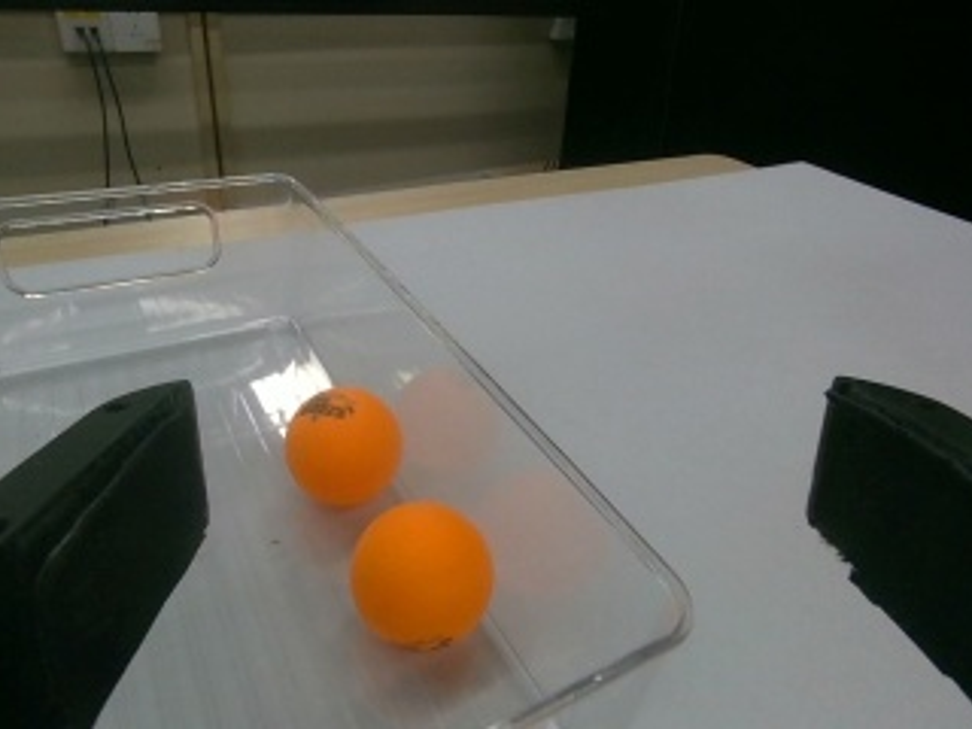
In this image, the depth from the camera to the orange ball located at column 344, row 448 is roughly eight inches.
